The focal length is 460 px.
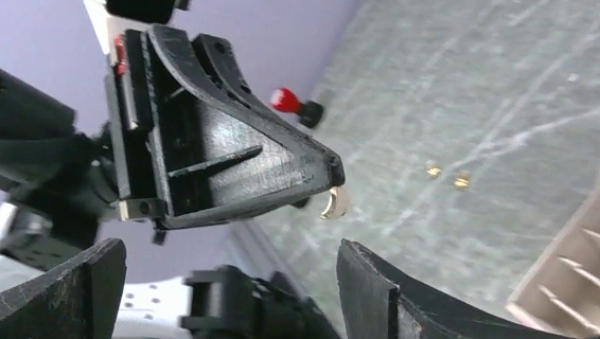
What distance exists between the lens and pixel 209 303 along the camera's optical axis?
473 millimetres

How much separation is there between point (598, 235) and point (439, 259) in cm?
18.5

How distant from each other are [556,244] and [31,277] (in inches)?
14.71

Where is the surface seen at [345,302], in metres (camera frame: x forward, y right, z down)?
(0.135, 0.013, 0.039)

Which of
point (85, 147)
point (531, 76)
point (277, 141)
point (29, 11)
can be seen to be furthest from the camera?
point (29, 11)

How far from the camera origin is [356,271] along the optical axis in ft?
0.40

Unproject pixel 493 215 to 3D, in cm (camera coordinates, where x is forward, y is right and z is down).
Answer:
(41.7, 16.6, 4.1)

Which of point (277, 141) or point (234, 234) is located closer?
point (277, 141)

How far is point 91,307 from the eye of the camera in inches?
4.43

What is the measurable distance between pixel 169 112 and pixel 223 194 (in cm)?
5.0

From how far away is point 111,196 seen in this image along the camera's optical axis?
10.47 inches

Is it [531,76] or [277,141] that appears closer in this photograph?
[277,141]

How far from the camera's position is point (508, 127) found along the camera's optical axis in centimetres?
44.1

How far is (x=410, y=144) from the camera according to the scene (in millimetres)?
534

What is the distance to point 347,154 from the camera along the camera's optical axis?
0.63 m

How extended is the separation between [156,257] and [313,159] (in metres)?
0.67

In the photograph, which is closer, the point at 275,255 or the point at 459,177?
the point at 459,177

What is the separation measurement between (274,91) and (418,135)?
30.1 centimetres

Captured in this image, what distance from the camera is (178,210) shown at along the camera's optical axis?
20.8 cm

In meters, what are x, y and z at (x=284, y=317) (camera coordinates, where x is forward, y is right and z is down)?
(0.523, -0.018, 0.171)

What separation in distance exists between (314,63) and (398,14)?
16.4cm

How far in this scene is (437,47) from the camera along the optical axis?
0.56 m

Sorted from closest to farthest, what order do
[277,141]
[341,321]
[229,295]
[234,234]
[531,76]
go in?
[277,141], [531,76], [229,295], [341,321], [234,234]
